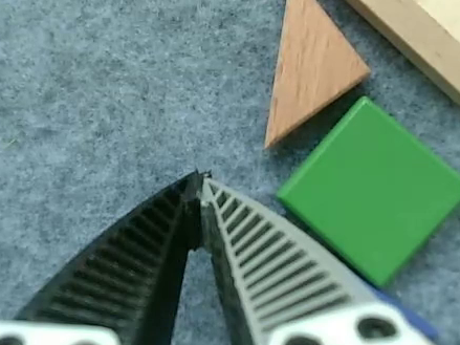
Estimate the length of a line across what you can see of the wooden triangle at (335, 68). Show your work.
True size ~ 2.4 cm
Edges: (276, 59), (369, 73)
Size in pixels = sqrt((369 - 276)**2 + (73 - 59)**2) = 94 px
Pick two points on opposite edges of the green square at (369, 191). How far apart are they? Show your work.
True size ~ 3.4 cm
Edges: (317, 146), (427, 240)
Size in pixels = sqrt((427 - 317)**2 + (240 - 146)**2) = 145 px
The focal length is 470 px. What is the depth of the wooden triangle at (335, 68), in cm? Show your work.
Depth = focal length * true size / size in pixels = 470 * 2.4 / 94 = 12.0 cm
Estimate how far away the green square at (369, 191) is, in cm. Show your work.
Depth = focal length * true size / size in pixels = 470 * 3.4 / 145 = 11.0 cm
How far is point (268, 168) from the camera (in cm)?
12.9
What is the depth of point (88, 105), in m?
0.137
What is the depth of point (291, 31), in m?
0.121
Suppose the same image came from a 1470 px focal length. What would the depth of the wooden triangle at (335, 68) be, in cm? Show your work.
Depth = focal length * true size / size in pixels = 1470 * 2.4 / 94 = 37.5 cm
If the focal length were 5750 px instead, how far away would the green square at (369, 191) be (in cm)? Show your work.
Depth = focal length * true size / size in pixels = 5750 * 3.4 / 145 = 134.8 cm
